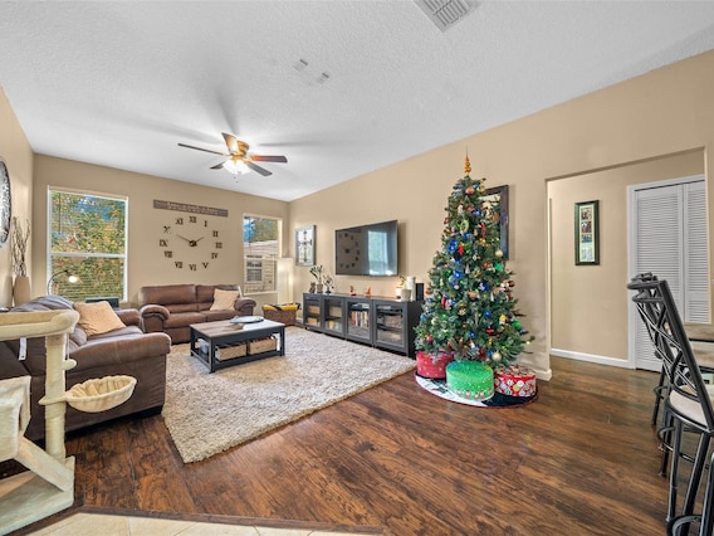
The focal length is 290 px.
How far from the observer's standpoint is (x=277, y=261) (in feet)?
21.6

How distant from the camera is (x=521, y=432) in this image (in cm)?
200

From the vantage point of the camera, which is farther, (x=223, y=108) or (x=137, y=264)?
(x=137, y=264)

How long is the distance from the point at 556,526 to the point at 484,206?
238cm

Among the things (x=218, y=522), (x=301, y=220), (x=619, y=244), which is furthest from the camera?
(x=301, y=220)

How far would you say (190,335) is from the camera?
404 centimetres

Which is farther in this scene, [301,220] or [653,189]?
[301,220]

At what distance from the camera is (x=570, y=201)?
363cm

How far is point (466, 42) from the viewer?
2060 mm

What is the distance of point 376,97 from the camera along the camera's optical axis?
2742mm

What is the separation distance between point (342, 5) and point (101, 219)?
4941 millimetres

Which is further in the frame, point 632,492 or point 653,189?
point 653,189

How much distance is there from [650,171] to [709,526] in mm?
3538

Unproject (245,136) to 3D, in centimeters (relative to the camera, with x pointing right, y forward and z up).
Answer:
(-132, 348, 156)

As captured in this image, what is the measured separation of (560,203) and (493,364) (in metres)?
2.46

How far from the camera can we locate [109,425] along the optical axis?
214 cm

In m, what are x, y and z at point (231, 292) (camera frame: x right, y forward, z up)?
(-2.21, 5.20, -0.43)

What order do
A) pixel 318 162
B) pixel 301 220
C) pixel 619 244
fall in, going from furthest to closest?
pixel 301 220 → pixel 318 162 → pixel 619 244

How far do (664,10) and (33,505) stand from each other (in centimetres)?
445

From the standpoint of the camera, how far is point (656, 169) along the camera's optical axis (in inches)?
120

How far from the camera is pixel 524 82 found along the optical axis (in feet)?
8.20

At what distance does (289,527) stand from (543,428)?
1.78 metres

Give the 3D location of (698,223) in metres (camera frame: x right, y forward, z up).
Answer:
(3.42, 2.86, 0.45)
